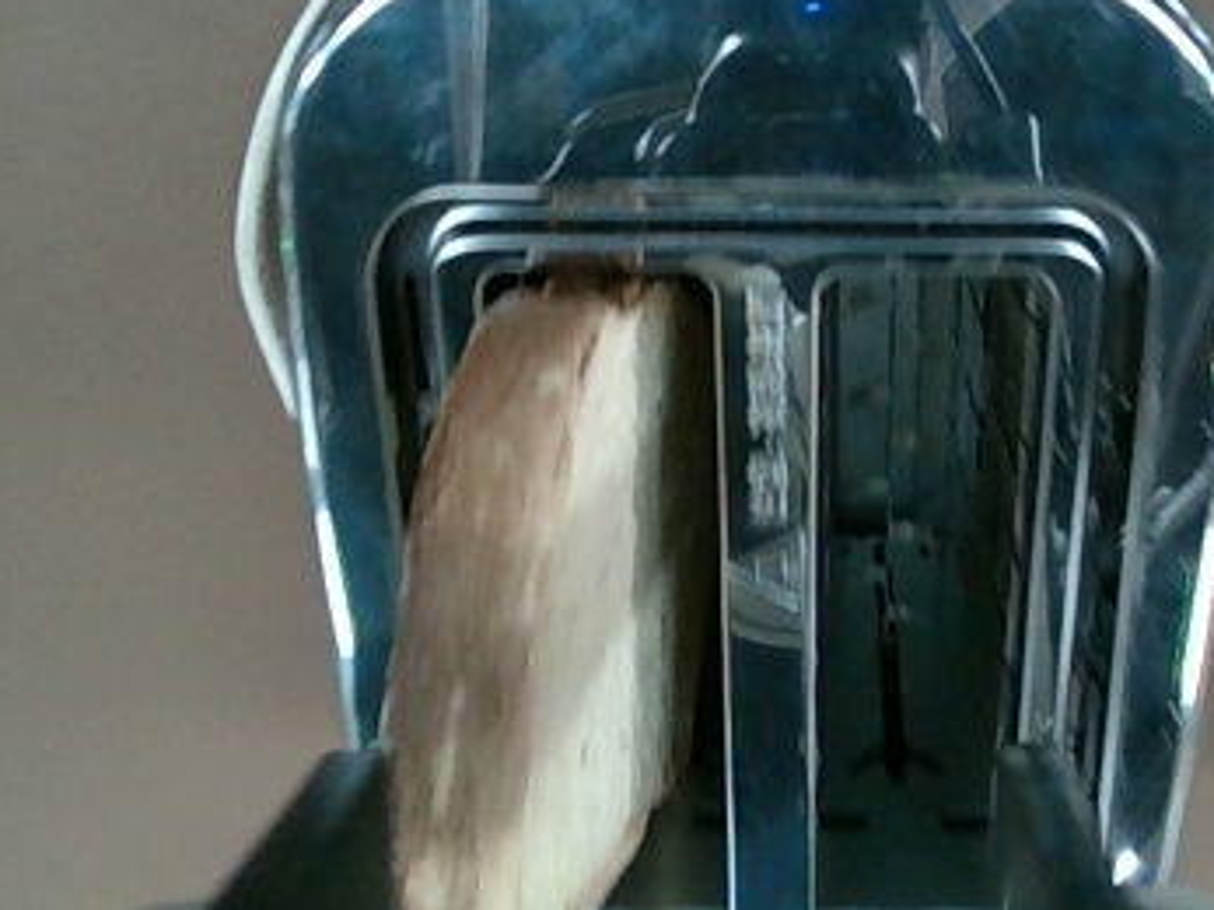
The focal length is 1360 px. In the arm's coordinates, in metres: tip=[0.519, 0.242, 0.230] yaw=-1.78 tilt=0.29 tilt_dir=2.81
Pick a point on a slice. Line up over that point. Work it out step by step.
Slice: pixel (558, 568)
Where the gripper would land: (734, 523)
Error right in the picture ≈ -0.020 m
Error up in the picture ≈ 0.019 m, after correcting for the viewing angle (in raw pixels, the point is below the landing spot)
Picture right, in the arm's axes = (cos(yaw), sin(yaw)) = (cos(-1.78), sin(-1.78)) = (-0.208, -0.978)
Picture up, in the arm's axes = (-sin(yaw), cos(yaw)) = (0.978, -0.208)
Move = error right × picture right + error up × picture up = -0.020 × (-0.208, -0.978) + 0.019 × (0.978, -0.208) = (0.023, 0.016) m
New position = tip + move = (0.519, 0.242) + (0.023, 0.016) = (0.542, 0.258) m
Distance to move = √(0.023² + 0.016²) = 0.028 m
Lined up before moving (within 0.02 m)? 0.028 ≥ 0.02, so no
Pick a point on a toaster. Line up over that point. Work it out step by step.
Toaster: pixel (848, 82)
Where the gripper would land: (734, 523)
Error right in the picture ≈ 0.019 m
Error up in the picture ≈ 0.074 m
Picture right, in the arm's axes = (cos(yaw), sin(yaw)) = (cos(-1.78), sin(-1.78)) = (-0.208, -0.978)
Picture up, in the arm's axes = (-sin(yaw), cos(yaw)) = (0.978, -0.208)
Move = error right × picture right + error up × picture up = 0.019 × (-0.208, -0.978) + 0.074 × (0.978, -0.208) = (0.068, -0.034) m
New position = tip + move = (0.519, 0.242) + (0.068, -0.034) = (0.587, 0.208) m
Distance to move = √(0.068² + (-0.034)²) = 0.076 m
Lined up before moving (within 0.02 m)? 0.076 ≥ 0.02, so no
